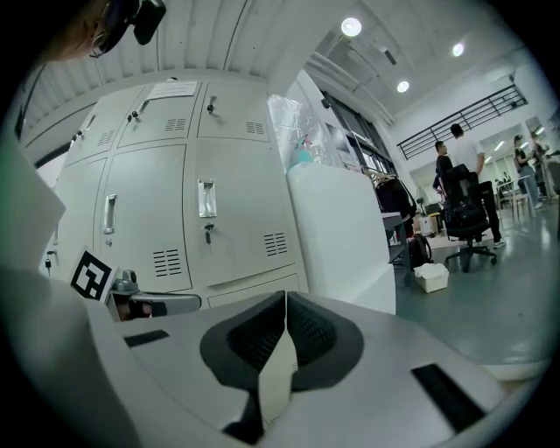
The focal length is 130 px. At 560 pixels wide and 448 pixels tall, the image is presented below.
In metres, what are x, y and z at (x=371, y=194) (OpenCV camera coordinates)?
(0.471, -0.161, 0.623)

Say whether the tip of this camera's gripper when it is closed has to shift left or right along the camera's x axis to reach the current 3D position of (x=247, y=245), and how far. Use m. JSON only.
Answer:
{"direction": "left", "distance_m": 0.091}

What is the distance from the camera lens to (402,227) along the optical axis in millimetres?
1074

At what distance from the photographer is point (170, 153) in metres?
0.297

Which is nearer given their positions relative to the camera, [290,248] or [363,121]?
[290,248]

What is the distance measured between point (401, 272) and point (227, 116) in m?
1.823

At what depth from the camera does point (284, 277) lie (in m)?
0.384

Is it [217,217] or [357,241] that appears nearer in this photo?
[217,217]

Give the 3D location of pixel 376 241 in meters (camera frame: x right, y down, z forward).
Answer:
(0.456, 0.080, 0.567)

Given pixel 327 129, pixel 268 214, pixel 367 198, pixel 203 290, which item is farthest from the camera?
pixel 327 129

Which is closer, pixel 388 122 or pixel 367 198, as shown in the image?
pixel 367 198

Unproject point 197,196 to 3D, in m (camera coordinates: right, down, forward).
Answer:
(-0.235, -0.077, 0.319)

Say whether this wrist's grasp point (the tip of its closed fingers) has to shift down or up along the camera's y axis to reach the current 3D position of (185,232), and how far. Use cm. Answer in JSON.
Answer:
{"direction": "up", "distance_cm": 3.4}

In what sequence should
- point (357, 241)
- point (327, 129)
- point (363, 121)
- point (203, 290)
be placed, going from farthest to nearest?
point (363, 121), point (327, 129), point (357, 241), point (203, 290)

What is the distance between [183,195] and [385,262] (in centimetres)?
90.0

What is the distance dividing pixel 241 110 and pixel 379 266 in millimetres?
941

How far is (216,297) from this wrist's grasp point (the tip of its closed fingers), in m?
0.281

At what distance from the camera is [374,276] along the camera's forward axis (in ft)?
1.646

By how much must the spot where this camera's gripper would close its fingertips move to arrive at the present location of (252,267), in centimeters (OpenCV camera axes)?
(-7.7, 6.2, 23.4)

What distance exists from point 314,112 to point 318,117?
0.061 metres

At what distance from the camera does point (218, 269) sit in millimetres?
297

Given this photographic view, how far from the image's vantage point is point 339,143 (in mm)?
1582

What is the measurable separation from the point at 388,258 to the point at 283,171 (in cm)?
70.1

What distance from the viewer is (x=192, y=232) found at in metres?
0.300

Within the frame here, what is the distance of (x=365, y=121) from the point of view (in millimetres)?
3678

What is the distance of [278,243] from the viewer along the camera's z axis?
0.394 metres

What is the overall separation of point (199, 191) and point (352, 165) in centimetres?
182.3
